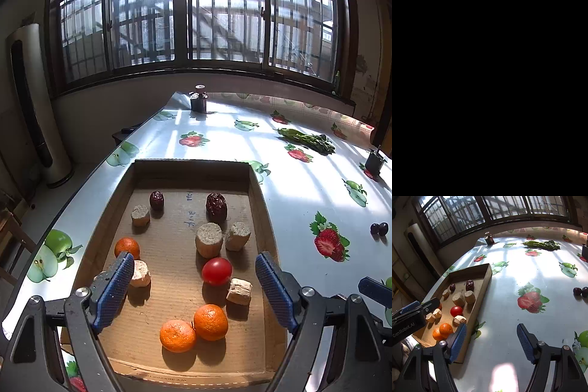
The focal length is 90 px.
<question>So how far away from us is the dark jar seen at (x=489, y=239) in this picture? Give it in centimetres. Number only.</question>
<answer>59</answer>
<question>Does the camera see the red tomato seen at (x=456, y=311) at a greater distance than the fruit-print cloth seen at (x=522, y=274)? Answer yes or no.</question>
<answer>No.</answer>
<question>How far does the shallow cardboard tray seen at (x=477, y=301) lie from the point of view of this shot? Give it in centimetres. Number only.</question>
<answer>21</answer>
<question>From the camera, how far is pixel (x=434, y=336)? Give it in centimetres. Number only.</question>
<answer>18</answer>
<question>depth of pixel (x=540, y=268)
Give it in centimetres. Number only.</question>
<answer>26</answer>
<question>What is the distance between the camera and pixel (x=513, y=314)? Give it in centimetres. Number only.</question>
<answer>18</answer>
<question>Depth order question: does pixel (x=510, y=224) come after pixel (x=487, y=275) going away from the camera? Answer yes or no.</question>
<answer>Yes.</answer>
